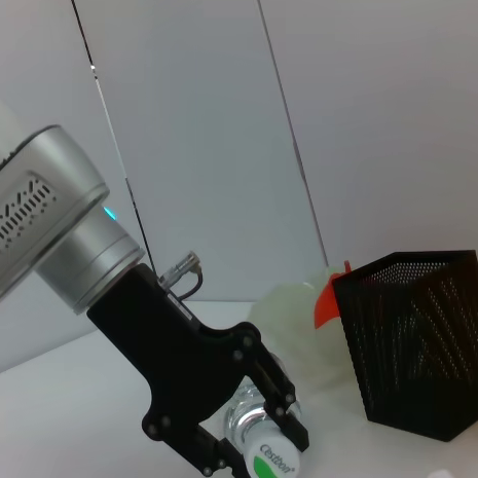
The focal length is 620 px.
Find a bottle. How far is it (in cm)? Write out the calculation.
Location: (274, 461)
Endpoints: (238, 449), (275, 424)
Span in pixels = sqrt((275 - 238)**2 + (449 - 424)**2) = 45 px
Physical span ~ 2.8 cm
Depth = focal length * physical span / span in pixels = 620 * 2.8 / 45 = 38.6 cm
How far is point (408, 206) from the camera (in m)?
0.67
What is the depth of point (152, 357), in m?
0.36
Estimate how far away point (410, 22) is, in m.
0.60
